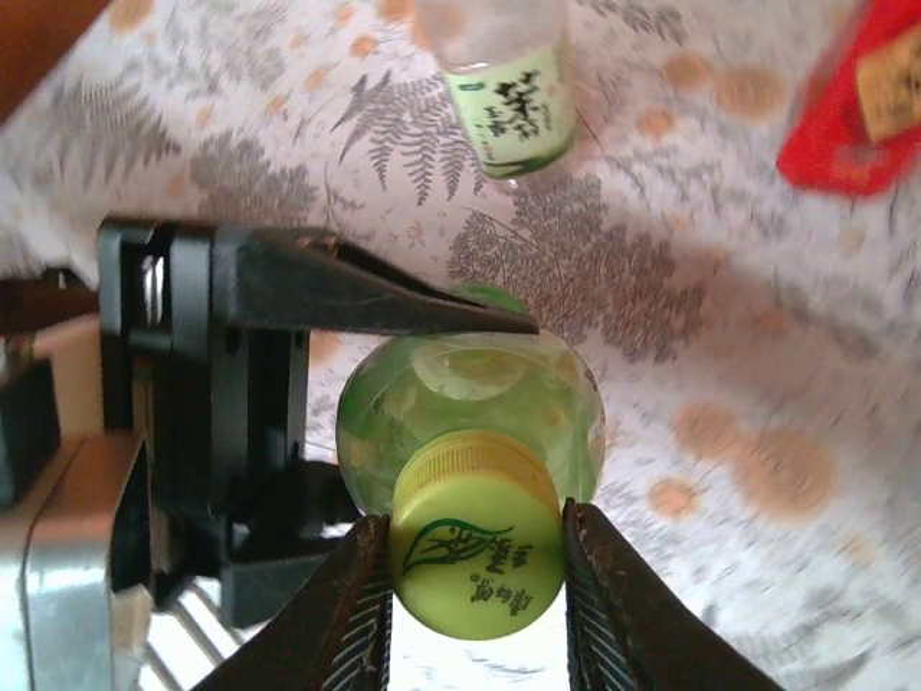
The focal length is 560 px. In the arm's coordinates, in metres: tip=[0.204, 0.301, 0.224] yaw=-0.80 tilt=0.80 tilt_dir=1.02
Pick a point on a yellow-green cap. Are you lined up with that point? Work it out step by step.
Yellow-green cap: at (475, 521)
Going straight down, the gripper lands at: (474, 538)
Error right in the picture ≈ 0.004 m
Error up in the picture ≈ 0.002 m
Picture right, in the arm's axes = (cos(yaw), sin(yaw)) = (cos(-0.80), sin(-0.80)) = (0.697, -0.717)
Picture up, in the arm's axes = (-sin(yaw), cos(yaw)) = (0.717, 0.697)
Move = error right · picture right + error up · picture up = 0.004 · (0.697, -0.717) + 0.002 · (0.717, 0.697) = (0.004, -0.001) m
New position = tip + move = (0.204, 0.301) + (0.004, -0.001) = (0.208, 0.300) m
Length of the move = √(0.004² + (-0.001)²) = 0.004 m
Lined up (within 0.02 m)? 0.004 < 0.02, so yes
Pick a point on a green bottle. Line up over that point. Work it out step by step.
Green bottle: at (468, 432)
Going straight down, the gripper lands at: (474, 538)
Error right in the picture ≈ 0.000 m
Error up in the picture ≈ 0.018 m
Picture right, in the arm's axes = (cos(yaw), sin(yaw)) = (cos(-0.80), sin(-0.80)) = (0.697, -0.717)
Picture up, in the arm's axes = (-sin(yaw), cos(yaw)) = (0.717, 0.697)
Move = error right · picture right + error up · picture up = 0.000 · (0.697, -0.717) + 0.018 · (0.717, 0.697) = (0.013, 0.013) m
New position = tip + move = (0.204, 0.301) + (0.013, 0.013) = (0.217, 0.314) m
Length of the move = √(0.013² + 0.013²) = 0.018 m
Lined up before the move (within 0.02 m)? 0.018 < 0.02, so yes
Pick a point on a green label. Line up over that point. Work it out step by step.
Green label: at (515, 111)
Going straight down, the gripper lands at: (474, 538)
Error right in the picture ≈ -0.006 m (measured in the arm's xy plane; from this camera angle, the point appears right of the landing spot)
Error up in the picture ≈ 0.189 m
Picture right, in the arm's axes = (cos(yaw), sin(yaw)) = (cos(-0.80), sin(-0.80)) = (0.697, -0.717)
Picture up, in the arm's axes = (-sin(yaw), cos(yaw)) = (0.717, 0.697)
Move = error right · picture right + error up · picture up = -0.006 · (0.697, -0.717) + 0.189 · (0.717, 0.697) = (0.131, 0.136) m
New position = tip + move = (0.204, 0.301) + (0.131, 0.136) = (0.335, 0.437) m
Length of the move = √(0.131² + 0.136²) = 0.189 m
Lined up before the move (within 0.02 m)? 0.189 ≥ 0.02, so no
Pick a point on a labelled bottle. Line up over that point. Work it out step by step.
Labelled bottle: at (500, 51)
Going straight down, the gripper lands at: (474, 538)
Error right in the picture ≈ -0.006 m (measured in the arm's xy plane; from this camera angle, the point appears right of the landing spot)
Error up in the picture ≈ 0.189 m
Picture right, in the arm's axes = (cos(yaw), sin(yaw)) = (cos(-0.80), sin(-0.80)) = (0.697, -0.717)
Picture up, in the arm's axes = (-sin(yaw), cos(yaw)) = (0.717, 0.697)
Move = error right · picture right + error up · picture up = -0.006 · (0.697, -0.717) + 0.189 · (0.717, 0.697) = (0.131, 0.136) m
New position = tip + move = (0.204, 0.301) + (0.131, 0.136) = (0.335, 0.437) m
Length of the move = √(0.131² + 0.136²) = 0.189 m
Lined up before the move (within 0.02 m)? 0.189 ≥ 0.02, so no
